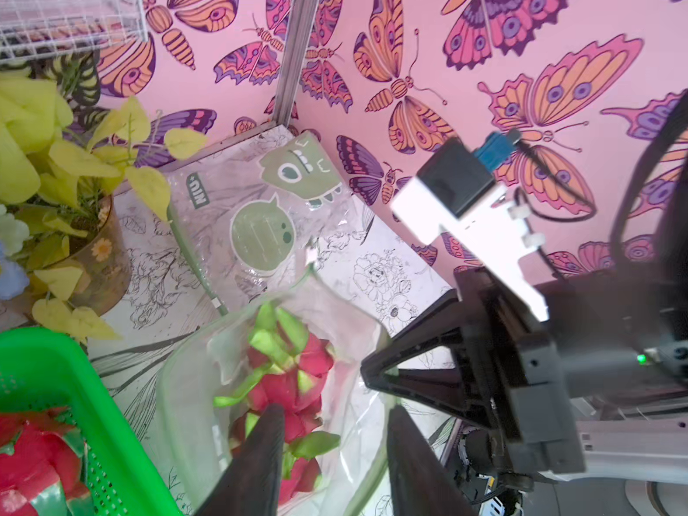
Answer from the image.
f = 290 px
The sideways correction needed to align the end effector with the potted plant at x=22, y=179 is 274 mm to the left.
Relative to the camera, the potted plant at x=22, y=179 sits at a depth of 256 mm.
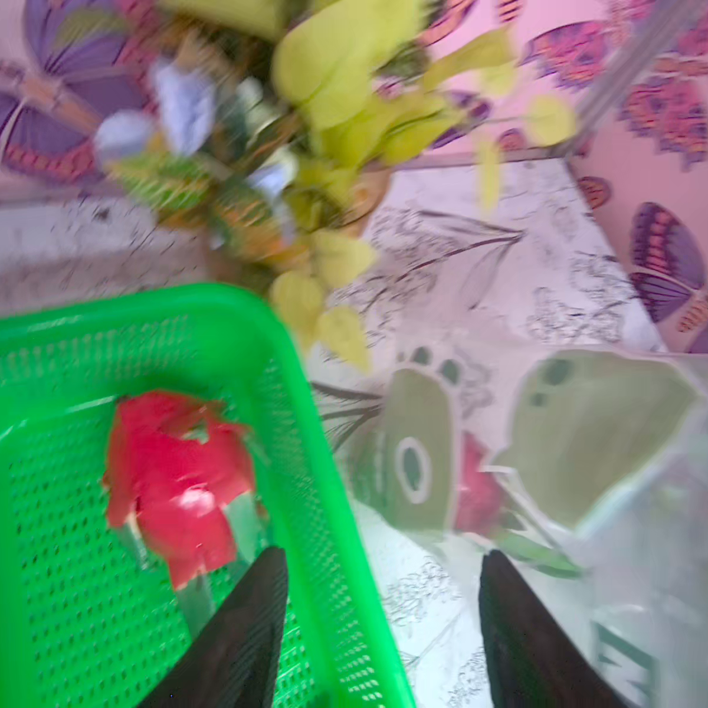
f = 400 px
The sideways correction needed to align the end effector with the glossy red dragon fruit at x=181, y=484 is 132 mm to the left.
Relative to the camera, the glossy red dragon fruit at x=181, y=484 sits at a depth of 255 mm.
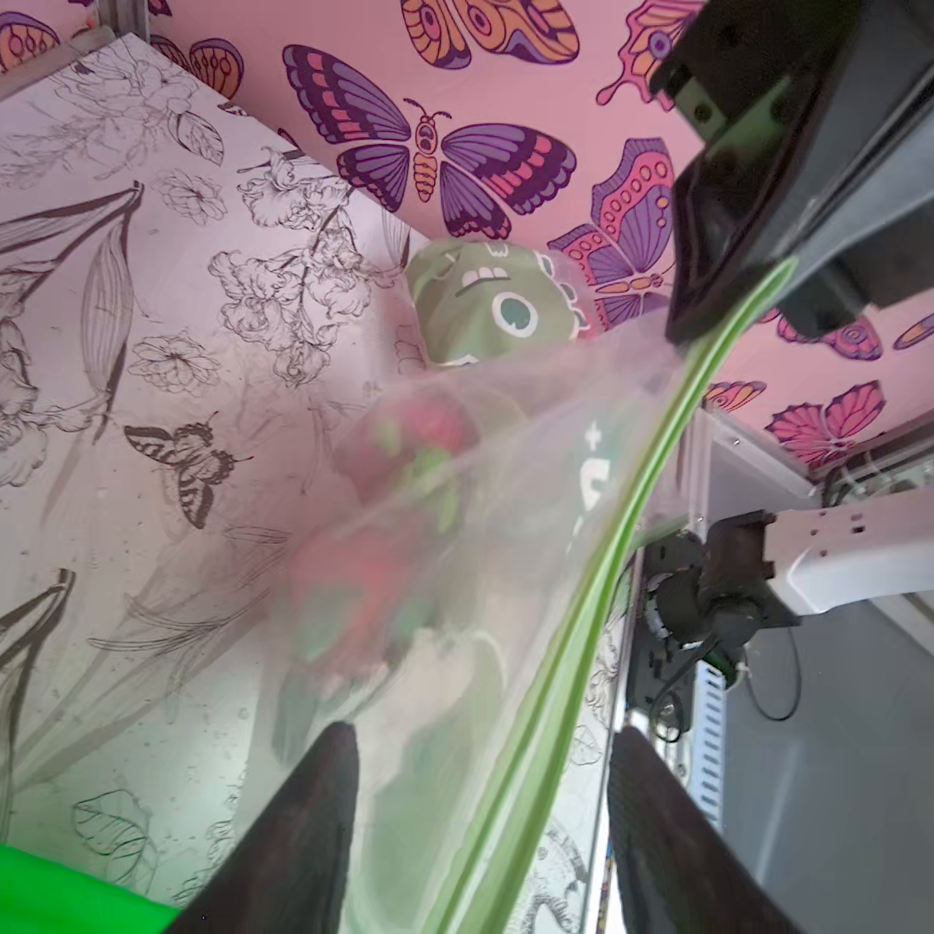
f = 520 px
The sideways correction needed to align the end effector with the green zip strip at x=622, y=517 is 29 mm to the right.
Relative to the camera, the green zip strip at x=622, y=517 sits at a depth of 114 mm.
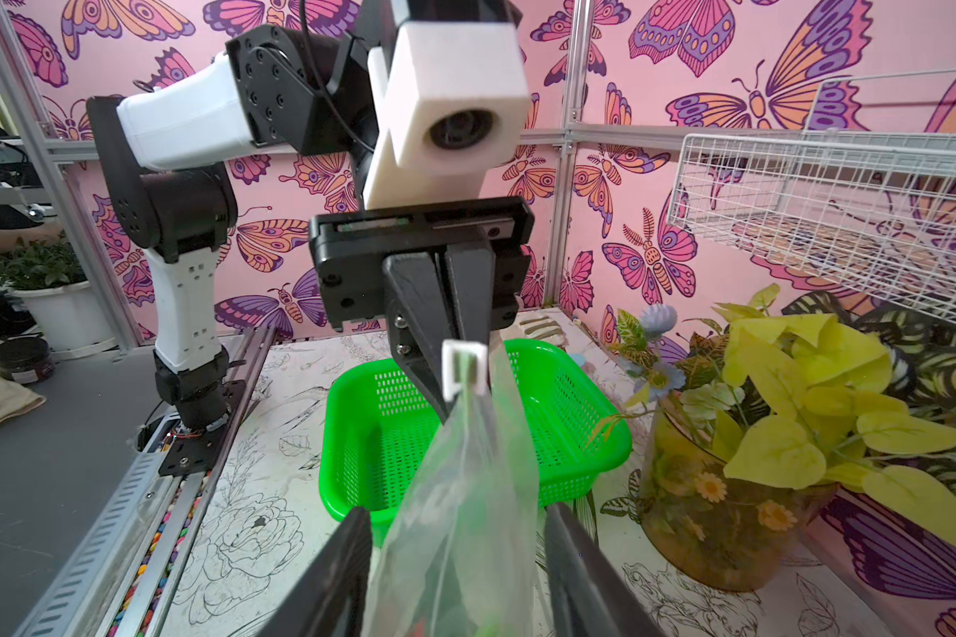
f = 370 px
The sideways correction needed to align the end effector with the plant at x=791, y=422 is 227 mm to the right.
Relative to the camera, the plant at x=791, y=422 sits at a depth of 249 mm.
